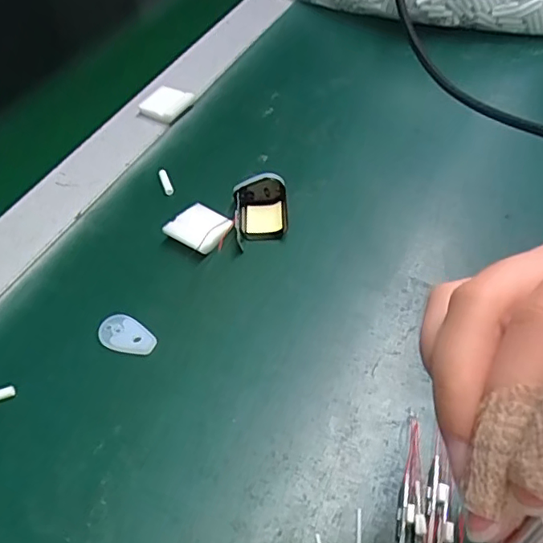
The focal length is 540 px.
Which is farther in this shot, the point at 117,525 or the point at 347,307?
the point at 347,307

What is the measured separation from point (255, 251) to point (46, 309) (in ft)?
0.446

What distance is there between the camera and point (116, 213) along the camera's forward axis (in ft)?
1.239

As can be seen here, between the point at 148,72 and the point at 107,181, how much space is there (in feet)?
5.118

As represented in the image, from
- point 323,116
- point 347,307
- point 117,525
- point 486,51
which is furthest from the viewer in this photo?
point 486,51

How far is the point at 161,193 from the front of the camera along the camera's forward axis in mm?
392

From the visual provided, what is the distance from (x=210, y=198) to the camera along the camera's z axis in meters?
0.387

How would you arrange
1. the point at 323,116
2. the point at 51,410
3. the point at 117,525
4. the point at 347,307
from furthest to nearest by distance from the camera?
1. the point at 323,116
2. the point at 347,307
3. the point at 51,410
4. the point at 117,525

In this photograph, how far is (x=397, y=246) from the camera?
1.187ft

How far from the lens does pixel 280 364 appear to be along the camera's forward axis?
310 millimetres

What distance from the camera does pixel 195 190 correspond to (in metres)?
0.394

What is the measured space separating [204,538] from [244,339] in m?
0.109

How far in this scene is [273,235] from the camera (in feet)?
1.198

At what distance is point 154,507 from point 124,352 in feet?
0.296

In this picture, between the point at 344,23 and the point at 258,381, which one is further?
the point at 344,23

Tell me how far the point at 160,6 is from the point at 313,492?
5.497ft

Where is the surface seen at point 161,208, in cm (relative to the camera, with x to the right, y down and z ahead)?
(-7.9, -4.5, 38.2)

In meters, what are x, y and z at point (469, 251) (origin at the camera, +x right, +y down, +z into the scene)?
(0.132, -0.014, 0.358)

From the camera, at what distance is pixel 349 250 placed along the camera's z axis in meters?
0.361

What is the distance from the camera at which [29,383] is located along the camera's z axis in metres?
0.302

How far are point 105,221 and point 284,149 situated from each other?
0.147 metres

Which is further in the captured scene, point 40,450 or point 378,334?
point 378,334

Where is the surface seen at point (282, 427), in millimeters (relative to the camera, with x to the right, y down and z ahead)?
(6, 83, 286)
